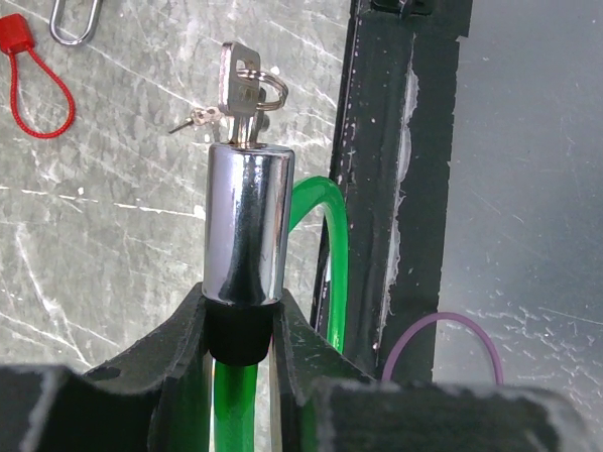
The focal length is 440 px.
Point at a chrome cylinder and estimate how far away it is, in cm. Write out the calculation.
Location: (250, 172)
Edge pixels: (243, 306), (252, 147)
Size in pixels = √((252 − 243)² + (306 − 147)²) = 159 px
True size ≈ 3.9 cm
Distance from the camera = focal length × true size / size in pixels = 440 × 3.9 / 159 = 10.8 cm
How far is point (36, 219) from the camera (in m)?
0.449
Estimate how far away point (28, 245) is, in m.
0.445
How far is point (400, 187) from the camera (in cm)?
45.7
